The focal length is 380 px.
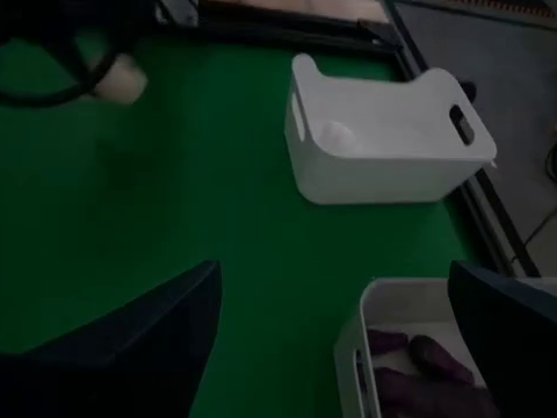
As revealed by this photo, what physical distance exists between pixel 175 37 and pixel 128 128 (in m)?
0.165

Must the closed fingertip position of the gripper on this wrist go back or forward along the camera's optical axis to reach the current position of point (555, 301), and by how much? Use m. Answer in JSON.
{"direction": "back", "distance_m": 0.034}

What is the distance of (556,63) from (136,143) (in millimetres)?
3166

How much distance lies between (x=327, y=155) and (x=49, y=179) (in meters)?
0.241

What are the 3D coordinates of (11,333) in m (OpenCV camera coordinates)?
(-0.181, 0.085, 0.265)

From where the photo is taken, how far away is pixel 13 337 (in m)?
0.265

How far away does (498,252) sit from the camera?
36.9cm

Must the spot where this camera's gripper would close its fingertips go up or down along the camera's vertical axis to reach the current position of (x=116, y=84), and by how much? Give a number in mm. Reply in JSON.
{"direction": "up", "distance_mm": 118}

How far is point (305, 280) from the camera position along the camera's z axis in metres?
0.329

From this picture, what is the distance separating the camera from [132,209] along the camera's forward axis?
337 millimetres

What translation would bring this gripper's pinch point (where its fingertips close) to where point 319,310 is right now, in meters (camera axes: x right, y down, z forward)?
(0.017, 0.067, 0.208)

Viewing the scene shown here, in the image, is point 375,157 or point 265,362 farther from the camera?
point 375,157

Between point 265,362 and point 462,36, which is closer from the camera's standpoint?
point 265,362

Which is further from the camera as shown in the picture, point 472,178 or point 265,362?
point 472,178

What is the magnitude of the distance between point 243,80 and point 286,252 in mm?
235

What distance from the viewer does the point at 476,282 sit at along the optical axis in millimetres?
89

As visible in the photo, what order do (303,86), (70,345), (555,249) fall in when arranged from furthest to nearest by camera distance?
(555,249) → (303,86) → (70,345)

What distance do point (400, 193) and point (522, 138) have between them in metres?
2.001

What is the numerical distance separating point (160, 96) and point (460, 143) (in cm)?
33.0

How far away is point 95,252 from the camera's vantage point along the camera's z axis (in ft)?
1.013

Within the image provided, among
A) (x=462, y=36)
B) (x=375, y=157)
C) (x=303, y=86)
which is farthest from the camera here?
(x=462, y=36)

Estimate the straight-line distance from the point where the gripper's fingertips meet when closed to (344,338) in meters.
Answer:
0.182

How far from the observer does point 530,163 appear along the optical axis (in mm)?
1840

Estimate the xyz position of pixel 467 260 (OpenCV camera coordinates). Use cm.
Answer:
(19.5, 5.3, 37.6)

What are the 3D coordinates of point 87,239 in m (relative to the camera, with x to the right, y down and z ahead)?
(-0.153, 0.025, 0.313)

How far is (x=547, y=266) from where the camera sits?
147.9 centimetres

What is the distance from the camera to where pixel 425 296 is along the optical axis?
11.00 inches
